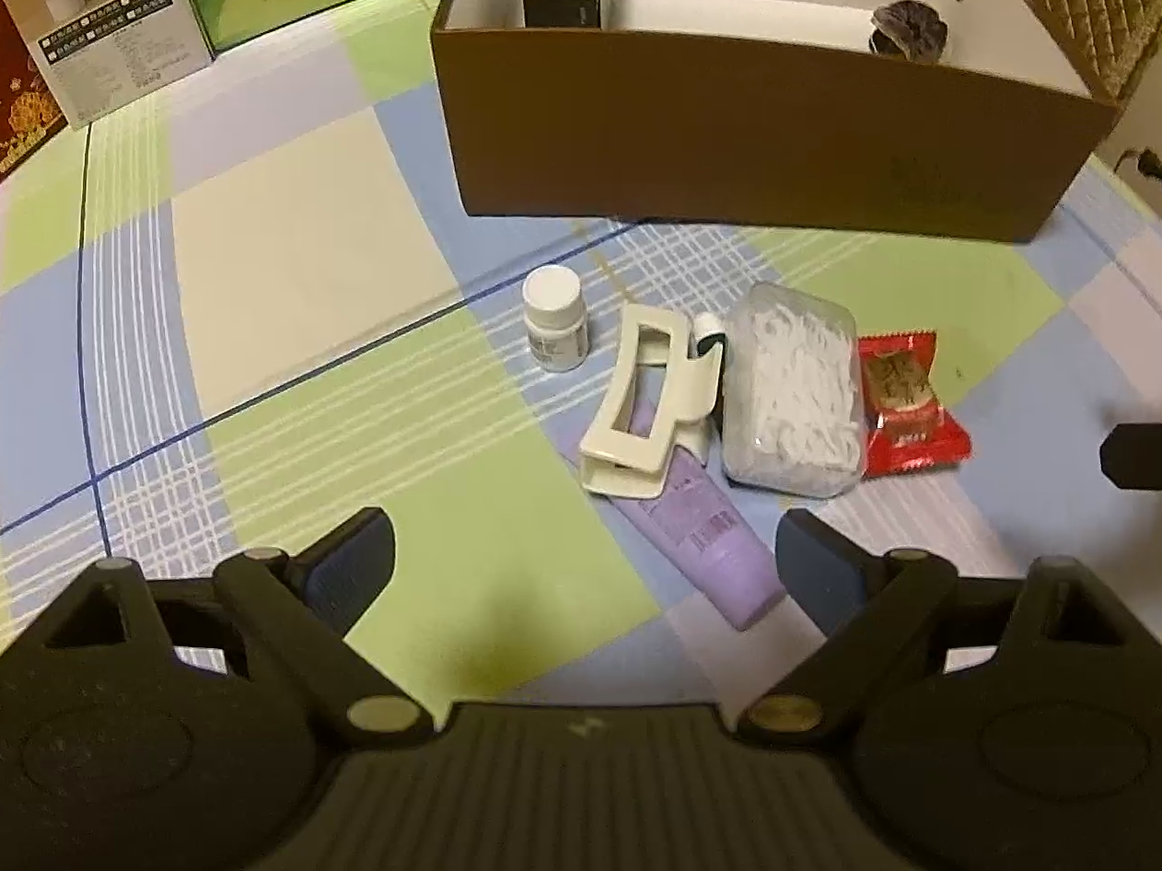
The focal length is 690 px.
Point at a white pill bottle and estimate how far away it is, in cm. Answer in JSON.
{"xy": [555, 318], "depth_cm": 28.1}
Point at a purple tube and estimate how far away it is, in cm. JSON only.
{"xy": [707, 540], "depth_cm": 24.3}
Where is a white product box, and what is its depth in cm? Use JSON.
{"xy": [98, 1], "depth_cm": 34.7}
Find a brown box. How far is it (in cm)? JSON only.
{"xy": [767, 133], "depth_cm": 29.9}
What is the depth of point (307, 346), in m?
0.319
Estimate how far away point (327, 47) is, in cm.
44.9
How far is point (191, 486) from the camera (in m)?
0.279
